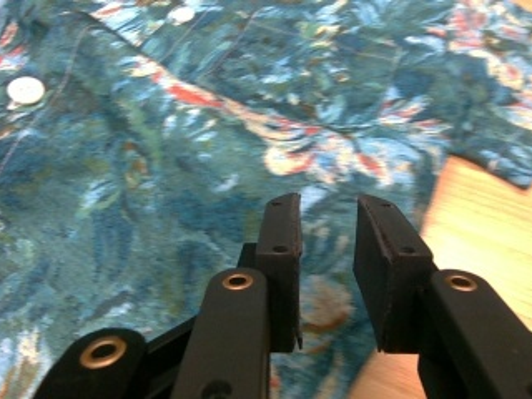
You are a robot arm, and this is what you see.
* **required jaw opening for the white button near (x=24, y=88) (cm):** 2.0
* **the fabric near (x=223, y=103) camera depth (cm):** 20.2
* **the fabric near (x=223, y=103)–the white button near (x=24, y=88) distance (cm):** 11.3
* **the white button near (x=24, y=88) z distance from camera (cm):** 20.2
